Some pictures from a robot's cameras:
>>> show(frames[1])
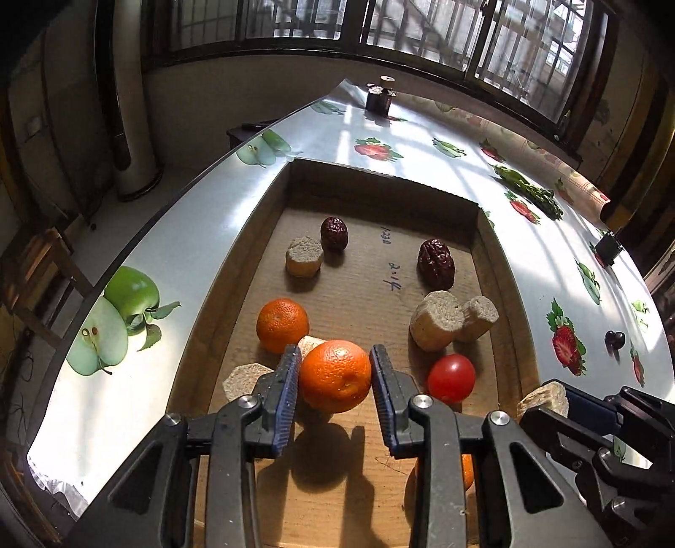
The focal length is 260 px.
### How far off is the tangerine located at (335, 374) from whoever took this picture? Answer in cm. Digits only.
10.1

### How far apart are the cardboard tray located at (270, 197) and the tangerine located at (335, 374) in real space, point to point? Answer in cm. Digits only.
15.3

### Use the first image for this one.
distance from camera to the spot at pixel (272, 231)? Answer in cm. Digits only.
21.1

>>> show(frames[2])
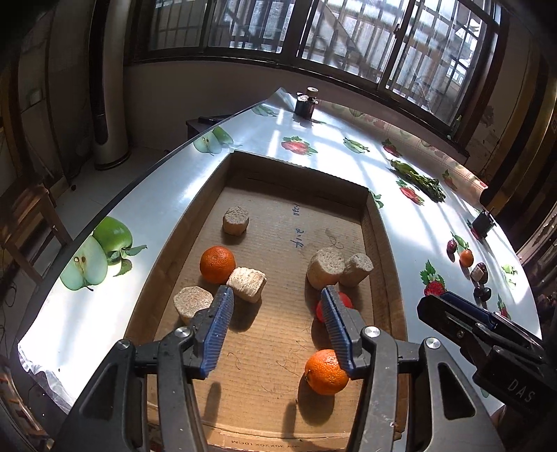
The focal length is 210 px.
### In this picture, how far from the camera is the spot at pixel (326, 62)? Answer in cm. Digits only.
100.3

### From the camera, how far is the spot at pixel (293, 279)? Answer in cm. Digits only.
19.7

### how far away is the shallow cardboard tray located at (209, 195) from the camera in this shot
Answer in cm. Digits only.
22.6

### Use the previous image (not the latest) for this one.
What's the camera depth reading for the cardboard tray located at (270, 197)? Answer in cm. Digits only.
19.7

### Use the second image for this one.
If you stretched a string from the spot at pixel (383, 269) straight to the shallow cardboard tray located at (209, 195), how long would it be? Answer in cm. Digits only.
20.5

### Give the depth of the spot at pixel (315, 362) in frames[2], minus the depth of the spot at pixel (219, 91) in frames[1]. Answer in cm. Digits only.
-91.0

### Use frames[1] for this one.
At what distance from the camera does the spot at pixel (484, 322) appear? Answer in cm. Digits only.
15.1

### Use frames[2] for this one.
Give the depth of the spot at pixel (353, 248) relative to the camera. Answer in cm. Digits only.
24.4

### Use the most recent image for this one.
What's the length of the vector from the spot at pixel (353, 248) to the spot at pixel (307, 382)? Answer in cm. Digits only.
16.1

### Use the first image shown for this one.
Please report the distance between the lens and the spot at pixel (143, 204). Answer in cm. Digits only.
127.1

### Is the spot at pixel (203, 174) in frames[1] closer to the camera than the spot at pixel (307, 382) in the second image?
no

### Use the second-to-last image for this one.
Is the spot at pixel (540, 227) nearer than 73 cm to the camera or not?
yes

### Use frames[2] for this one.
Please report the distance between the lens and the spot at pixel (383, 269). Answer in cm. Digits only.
20.4

